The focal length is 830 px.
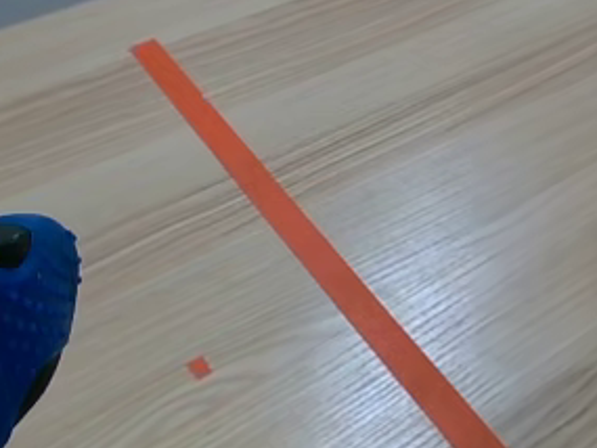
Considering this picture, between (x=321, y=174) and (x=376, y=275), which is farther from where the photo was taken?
(x=321, y=174)

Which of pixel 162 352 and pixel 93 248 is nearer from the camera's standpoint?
pixel 162 352

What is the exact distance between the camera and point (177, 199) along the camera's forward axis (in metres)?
0.458

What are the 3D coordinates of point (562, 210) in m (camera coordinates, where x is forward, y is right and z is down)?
(0.458, 0.149, -0.008)

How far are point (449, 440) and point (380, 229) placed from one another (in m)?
0.126

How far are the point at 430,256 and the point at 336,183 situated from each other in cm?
7.2

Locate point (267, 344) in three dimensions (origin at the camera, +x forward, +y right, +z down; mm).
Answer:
(399, -15, 58)

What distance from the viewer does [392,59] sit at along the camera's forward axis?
543mm

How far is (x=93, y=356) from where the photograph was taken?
0.393 m

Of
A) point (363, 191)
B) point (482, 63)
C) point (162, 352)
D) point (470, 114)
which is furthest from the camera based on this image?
point (482, 63)

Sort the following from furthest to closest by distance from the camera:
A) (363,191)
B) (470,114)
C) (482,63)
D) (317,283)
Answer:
(482,63) > (470,114) > (363,191) > (317,283)

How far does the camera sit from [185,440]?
367mm

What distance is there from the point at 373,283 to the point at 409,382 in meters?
0.059

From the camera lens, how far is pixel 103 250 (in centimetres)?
43.6

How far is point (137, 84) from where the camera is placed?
0.522 m

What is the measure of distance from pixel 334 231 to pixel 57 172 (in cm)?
16.0

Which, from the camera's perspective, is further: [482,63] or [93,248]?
[482,63]

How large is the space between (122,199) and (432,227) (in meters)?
0.170

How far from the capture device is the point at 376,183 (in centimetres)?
46.9

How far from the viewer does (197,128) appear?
49.6cm

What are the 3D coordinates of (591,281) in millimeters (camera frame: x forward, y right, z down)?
(425, 154, 30)

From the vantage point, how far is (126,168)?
474mm

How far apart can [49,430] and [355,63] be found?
298 mm
